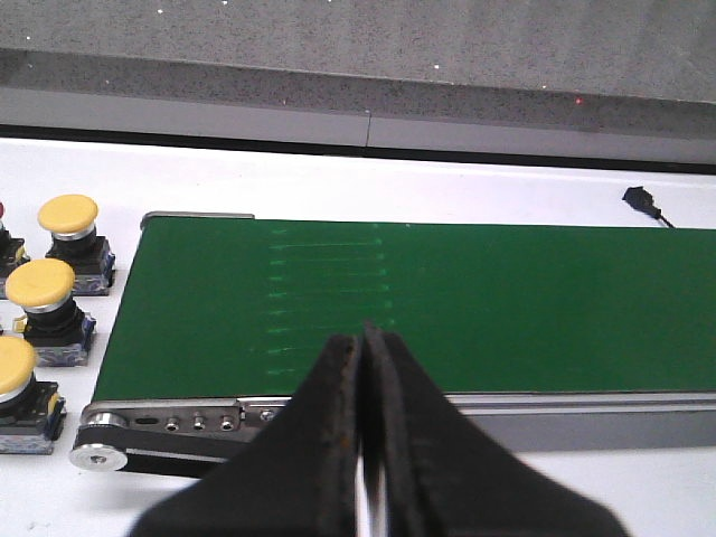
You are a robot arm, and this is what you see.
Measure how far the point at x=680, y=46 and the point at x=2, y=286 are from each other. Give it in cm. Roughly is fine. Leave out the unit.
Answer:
76
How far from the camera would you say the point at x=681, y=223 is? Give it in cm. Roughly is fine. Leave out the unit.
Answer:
57
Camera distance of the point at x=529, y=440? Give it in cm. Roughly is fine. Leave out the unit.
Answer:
36
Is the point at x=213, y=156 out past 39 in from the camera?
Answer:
no
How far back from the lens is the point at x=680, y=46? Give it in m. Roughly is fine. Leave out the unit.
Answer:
0.68
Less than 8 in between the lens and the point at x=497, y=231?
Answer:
no
